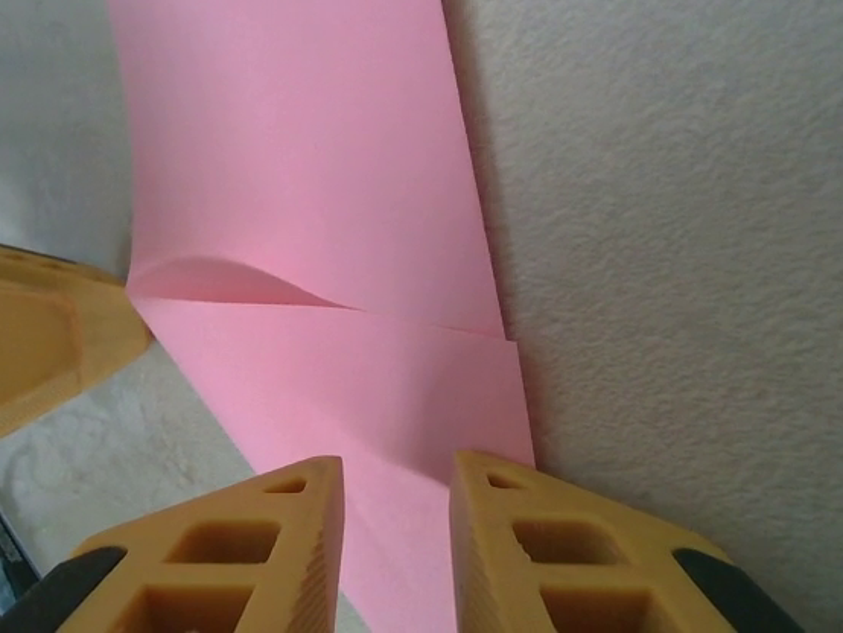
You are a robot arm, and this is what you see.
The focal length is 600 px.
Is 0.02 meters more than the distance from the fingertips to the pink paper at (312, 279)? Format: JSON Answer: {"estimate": false}
